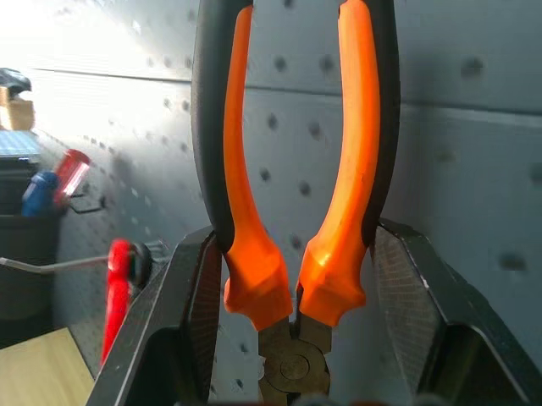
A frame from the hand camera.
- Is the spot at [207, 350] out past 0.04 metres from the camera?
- yes
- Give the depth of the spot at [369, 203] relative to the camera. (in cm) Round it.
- 8 centimetres
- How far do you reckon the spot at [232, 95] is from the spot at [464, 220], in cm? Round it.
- 8 centimetres
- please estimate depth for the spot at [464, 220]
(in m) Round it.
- 0.10 metres
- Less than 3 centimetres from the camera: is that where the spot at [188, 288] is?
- no
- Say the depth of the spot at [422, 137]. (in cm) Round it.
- 11 centimetres
